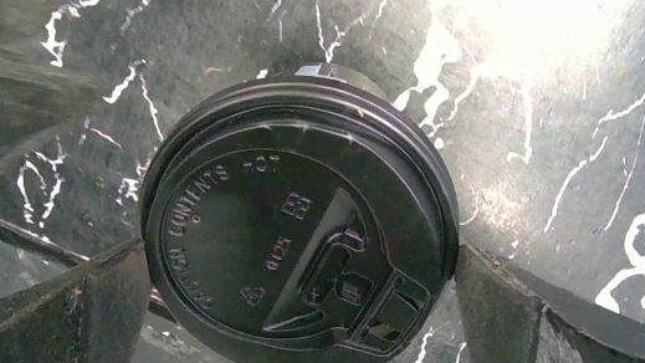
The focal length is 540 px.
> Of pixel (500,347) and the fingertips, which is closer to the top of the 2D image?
the fingertips
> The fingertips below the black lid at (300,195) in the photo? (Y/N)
Y
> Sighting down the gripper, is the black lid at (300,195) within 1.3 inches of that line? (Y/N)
Y
